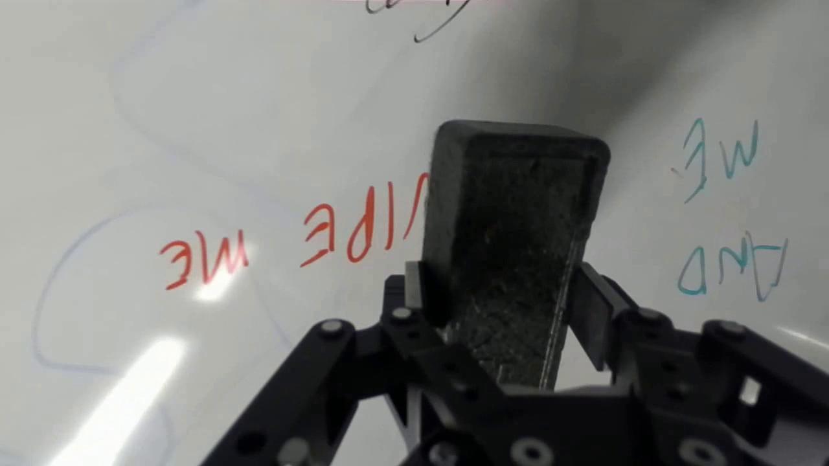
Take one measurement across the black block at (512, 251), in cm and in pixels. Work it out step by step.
Physical span ≈ 5.1 cm
Opposite edges: (424, 230), (574, 266)
Span in pixels = √((574 - 424)² + (266 - 230)²) = 154 px
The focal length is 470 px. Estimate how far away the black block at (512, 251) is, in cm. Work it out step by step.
Depth = focal length × physical span / span in pixels = 470 × 5.1 / 154 = 15.6 cm
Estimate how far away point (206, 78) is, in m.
0.221
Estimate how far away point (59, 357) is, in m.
0.225
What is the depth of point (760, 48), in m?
0.280
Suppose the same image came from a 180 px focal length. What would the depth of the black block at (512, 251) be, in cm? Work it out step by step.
Depth = focal length × physical span / span in pixels = 180 × 5.1 / 154 = 6.0 cm
